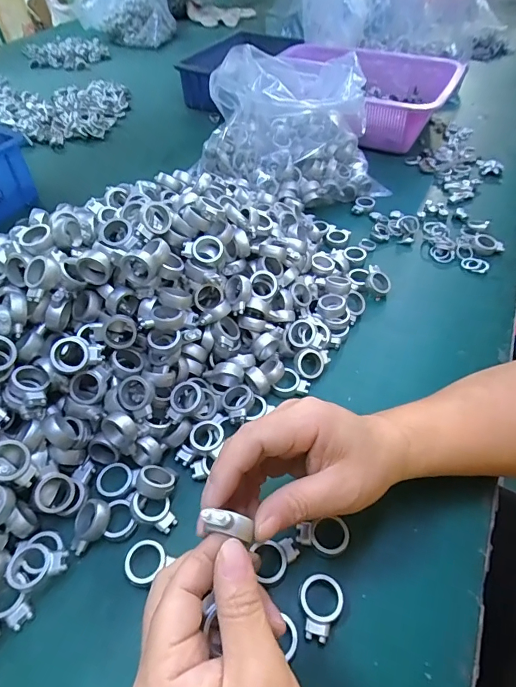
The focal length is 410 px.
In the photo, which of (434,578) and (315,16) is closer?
(434,578)

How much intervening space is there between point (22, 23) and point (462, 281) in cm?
265.4

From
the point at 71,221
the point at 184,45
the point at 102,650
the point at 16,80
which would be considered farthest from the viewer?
the point at 184,45

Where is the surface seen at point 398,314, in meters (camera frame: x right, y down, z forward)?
(0.143, -0.029, 0.421)

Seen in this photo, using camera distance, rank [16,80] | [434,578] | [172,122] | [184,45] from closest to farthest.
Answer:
[434,578] < [172,122] < [16,80] < [184,45]

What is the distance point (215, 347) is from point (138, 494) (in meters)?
0.132

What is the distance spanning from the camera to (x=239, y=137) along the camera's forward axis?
51.5cm

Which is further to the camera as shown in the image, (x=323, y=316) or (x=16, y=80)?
(x=16, y=80)

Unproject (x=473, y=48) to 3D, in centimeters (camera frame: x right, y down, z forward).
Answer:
(40.0, -54.9, 77.0)

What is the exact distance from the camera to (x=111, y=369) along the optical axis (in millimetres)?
316

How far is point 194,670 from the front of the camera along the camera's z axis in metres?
0.165

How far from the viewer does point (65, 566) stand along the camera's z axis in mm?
259

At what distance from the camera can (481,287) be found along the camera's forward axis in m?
0.437

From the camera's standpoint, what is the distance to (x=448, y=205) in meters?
0.528

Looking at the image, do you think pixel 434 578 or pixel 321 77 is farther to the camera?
pixel 321 77

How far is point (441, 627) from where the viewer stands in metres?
0.248

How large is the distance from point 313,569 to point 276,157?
0.451 meters

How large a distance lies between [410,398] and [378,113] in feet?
1.384

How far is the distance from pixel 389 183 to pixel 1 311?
1.621ft

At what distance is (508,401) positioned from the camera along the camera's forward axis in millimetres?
276

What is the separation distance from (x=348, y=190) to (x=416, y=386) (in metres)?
0.294

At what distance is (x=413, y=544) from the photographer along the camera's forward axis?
28.0 centimetres

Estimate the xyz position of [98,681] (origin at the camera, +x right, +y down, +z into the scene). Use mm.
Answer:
(-89, 190, 233)
